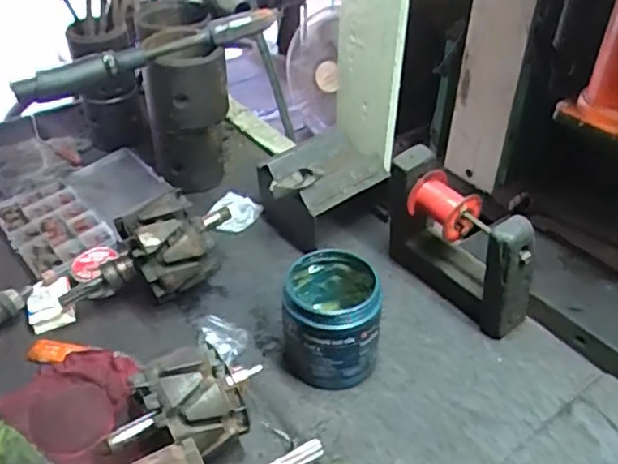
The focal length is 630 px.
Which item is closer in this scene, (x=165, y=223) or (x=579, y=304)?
(x=165, y=223)

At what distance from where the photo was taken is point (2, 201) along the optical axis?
819 mm

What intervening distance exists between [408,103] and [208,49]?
1.637 metres

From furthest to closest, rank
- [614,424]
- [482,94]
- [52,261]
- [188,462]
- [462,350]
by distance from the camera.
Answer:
[482,94]
[52,261]
[462,350]
[614,424]
[188,462]

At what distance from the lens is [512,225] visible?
1.870 feet

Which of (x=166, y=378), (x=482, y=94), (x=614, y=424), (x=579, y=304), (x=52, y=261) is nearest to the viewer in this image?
(x=166, y=378)

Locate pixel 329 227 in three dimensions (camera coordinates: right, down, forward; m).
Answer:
(0.026, -0.006, 0.778)

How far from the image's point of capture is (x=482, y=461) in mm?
553

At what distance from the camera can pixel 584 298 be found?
93.2 cm

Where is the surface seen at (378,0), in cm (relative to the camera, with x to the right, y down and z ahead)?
(9.4, -31.4, 85.5)

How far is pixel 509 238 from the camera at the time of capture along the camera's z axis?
566 mm

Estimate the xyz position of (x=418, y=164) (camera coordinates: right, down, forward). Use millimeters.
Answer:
(114, -71, 658)

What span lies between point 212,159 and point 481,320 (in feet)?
1.298

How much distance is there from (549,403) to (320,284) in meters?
0.246

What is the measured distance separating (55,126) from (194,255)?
1.376 ft

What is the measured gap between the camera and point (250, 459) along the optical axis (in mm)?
557

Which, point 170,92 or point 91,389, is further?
point 170,92

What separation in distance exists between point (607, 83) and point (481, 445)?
1.479 feet

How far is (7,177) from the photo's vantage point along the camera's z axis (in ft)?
2.843

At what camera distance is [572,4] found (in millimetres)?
776

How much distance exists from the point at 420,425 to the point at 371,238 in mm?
254

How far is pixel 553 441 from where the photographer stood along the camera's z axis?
56.9 cm

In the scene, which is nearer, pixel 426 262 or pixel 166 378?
pixel 166 378
